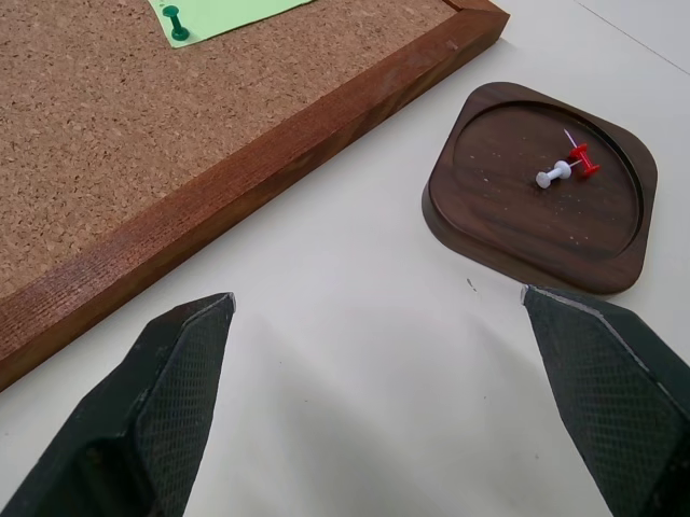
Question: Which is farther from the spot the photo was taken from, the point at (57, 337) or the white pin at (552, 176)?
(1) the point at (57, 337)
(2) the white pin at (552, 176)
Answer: 2

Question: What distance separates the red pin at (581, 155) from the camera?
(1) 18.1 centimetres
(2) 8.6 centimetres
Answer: 1

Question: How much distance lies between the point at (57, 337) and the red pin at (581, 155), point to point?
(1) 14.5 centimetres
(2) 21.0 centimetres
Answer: 2

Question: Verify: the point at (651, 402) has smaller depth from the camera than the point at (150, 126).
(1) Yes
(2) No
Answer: 1

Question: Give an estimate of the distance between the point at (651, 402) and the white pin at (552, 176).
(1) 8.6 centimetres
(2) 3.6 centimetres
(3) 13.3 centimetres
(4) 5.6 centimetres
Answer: 3

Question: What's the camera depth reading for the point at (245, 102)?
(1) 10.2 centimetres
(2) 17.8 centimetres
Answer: 2

